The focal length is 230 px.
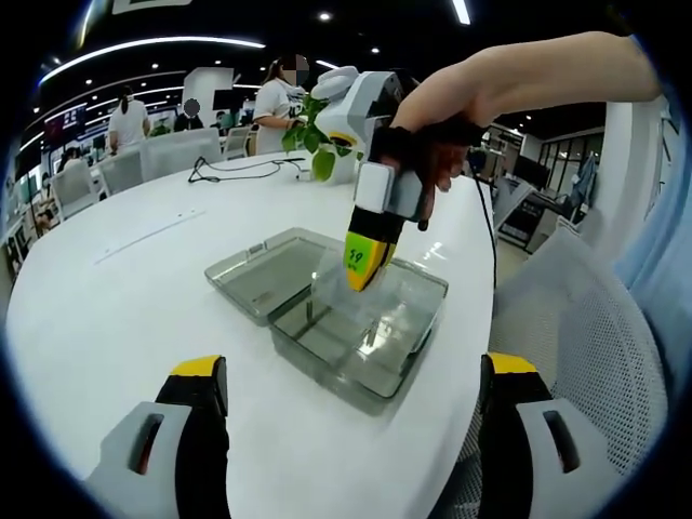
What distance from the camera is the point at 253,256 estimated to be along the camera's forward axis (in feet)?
0.896

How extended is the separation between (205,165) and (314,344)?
102.4 cm

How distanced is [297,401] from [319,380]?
0.093ft

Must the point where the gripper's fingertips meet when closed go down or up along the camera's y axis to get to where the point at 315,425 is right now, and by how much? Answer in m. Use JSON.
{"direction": "down", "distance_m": 0.070}

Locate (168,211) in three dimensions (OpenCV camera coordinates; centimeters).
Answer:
(-44.5, -11.3, 41.2)

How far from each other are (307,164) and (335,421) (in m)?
0.957

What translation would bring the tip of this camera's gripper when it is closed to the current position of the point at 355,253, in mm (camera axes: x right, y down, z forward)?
(-1, -62, 49)

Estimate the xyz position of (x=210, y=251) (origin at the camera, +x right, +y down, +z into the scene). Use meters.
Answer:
(-0.221, -0.010, 0.308)

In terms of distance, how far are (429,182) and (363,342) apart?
160 millimetres

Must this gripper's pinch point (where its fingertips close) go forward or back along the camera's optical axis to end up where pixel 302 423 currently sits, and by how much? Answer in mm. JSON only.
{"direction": "forward", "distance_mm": 23}

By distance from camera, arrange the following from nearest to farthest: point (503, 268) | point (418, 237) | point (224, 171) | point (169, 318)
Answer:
point (169, 318) < point (418, 237) < point (224, 171) < point (503, 268)

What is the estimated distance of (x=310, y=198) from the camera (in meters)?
0.555

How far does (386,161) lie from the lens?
0.463 ft

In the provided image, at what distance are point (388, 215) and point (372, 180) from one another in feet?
0.088

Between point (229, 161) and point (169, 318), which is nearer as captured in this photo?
point (169, 318)

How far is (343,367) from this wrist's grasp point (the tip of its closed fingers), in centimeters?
8.4

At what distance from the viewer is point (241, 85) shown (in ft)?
12.197

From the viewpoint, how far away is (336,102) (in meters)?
0.161

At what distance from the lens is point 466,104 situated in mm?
121

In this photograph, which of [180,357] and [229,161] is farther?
[229,161]

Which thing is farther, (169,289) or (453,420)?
(169,289)

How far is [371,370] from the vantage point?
190 millimetres

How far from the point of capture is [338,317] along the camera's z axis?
241 millimetres

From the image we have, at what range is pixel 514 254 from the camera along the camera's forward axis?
226.8 centimetres

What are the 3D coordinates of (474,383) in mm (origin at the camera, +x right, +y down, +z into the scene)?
(124, 127, 181)

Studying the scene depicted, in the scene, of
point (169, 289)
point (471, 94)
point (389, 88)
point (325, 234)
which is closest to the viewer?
point (471, 94)

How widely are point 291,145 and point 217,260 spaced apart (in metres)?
0.441
